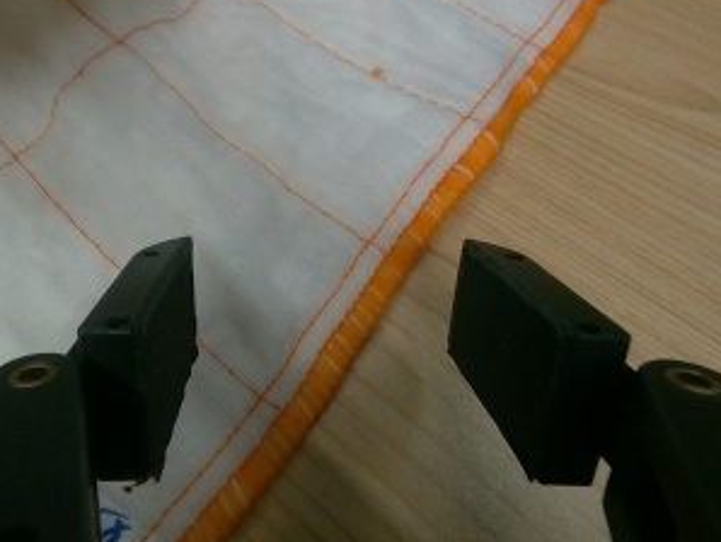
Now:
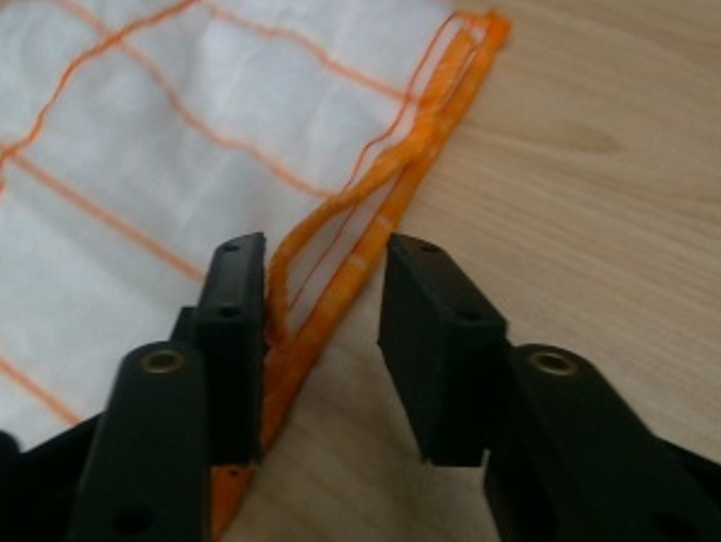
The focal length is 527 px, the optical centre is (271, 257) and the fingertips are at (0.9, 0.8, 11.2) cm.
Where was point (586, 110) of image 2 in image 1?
[692, 70]
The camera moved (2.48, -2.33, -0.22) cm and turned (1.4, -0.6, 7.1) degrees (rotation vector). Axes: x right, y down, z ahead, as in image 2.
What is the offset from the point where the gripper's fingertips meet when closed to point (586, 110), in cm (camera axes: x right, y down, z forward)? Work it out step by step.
In image 1: (692, 70)
Lens distortion: small
Corrected for the turn = (692, 70) rotated by (-1.4, 0.6, -7.1) degrees = (671, 32)
Shift in x = 671 − 586 = 85 px
Pixels from centre = 671 − 271 = 400 px
Depth = (focal length × move right − pixels from centre × move ahead) ÷ shift = (527 × 2.48 − 400 × (-0.22)) ÷ 85 = (1306.96 − (-88)) ÷ 85 = 1394.96 ÷ 85 = 16.4 cm
Right of the camera ≈ 9.9 cm
Down from the camera ≈ -4.7 cm
Offset = (right, down, depth) − fingertips = (9.9, -4.7, 16.4) − (0.9, 0.8, 11.2) = (9.0, -5.5, 5.2) cm
Between the fingers? no
